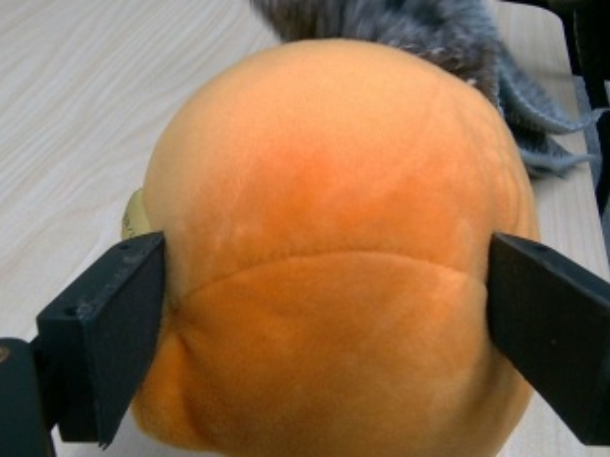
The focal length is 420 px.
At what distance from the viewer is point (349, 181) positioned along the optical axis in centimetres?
8.0

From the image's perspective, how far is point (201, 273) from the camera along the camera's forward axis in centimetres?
8.4

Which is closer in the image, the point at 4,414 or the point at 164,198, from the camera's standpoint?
the point at 4,414

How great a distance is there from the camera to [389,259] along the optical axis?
3.14 inches

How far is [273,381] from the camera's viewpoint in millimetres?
79

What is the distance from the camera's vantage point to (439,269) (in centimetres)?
8.2

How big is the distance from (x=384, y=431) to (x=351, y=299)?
0.084 feet

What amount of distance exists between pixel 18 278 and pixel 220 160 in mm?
146

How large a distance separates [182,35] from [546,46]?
0.913 ft

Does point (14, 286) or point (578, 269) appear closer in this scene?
point (578, 269)

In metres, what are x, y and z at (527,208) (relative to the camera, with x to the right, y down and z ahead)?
(0.054, -0.005, 0.103)

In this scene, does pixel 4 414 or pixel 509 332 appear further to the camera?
pixel 509 332

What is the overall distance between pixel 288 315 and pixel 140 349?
0.028 m

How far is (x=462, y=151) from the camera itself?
0.088 meters

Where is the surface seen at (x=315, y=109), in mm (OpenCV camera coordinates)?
(2, -24, 84)

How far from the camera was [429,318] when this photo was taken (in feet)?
0.261

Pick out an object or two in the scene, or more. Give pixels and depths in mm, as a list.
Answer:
- orange ball [332, 238]: 79 mm

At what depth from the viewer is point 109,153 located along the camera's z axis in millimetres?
228
